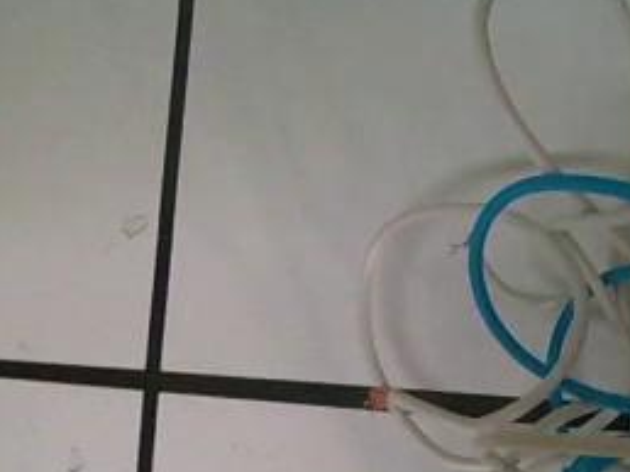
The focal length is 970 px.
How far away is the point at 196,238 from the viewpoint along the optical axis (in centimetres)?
18.5

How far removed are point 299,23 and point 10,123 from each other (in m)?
0.075

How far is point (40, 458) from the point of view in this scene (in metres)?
0.198

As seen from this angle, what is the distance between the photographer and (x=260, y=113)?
0.182 metres

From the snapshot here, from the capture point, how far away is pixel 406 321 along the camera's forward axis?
0.518 feet

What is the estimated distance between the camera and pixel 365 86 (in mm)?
171

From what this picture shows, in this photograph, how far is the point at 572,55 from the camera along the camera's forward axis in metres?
0.151

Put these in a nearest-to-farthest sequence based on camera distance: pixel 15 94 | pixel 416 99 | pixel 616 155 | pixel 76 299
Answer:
pixel 616 155 < pixel 416 99 < pixel 76 299 < pixel 15 94

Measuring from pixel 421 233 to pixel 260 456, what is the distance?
4.9cm

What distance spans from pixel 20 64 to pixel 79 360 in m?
0.068

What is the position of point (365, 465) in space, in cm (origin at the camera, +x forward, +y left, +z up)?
(15.7, -0.8, -3.8)

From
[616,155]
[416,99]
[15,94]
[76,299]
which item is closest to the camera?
[616,155]

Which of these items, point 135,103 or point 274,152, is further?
point 135,103

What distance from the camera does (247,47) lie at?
186 mm

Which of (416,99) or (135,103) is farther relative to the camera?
(135,103)

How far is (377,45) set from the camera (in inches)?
6.72

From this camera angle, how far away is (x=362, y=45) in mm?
173

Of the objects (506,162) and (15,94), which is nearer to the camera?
(506,162)

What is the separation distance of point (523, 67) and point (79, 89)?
0.322ft

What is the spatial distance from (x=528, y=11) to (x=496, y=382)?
59 mm

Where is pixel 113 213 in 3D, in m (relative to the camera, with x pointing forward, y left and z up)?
(0.198, 0.040, 0.004)

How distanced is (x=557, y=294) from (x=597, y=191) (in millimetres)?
17

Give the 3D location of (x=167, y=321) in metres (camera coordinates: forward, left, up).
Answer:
(0.186, 0.028, -0.017)
